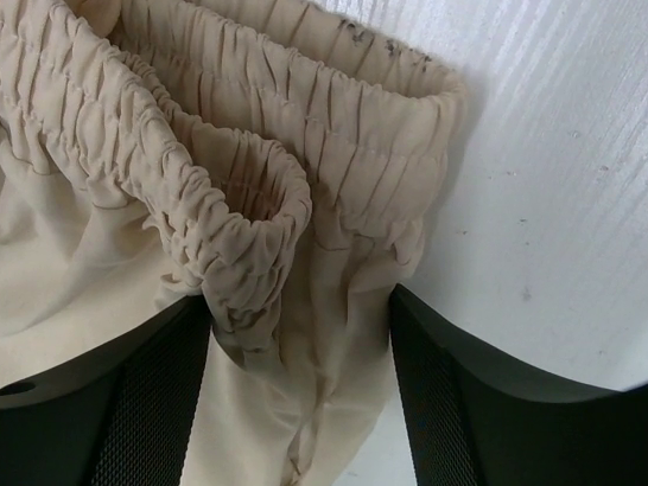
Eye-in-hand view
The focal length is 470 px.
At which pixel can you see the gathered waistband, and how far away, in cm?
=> [323, 102], 11.9 centimeters
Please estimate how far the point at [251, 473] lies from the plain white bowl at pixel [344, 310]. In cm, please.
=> not in the image
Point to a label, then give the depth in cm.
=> no label in view
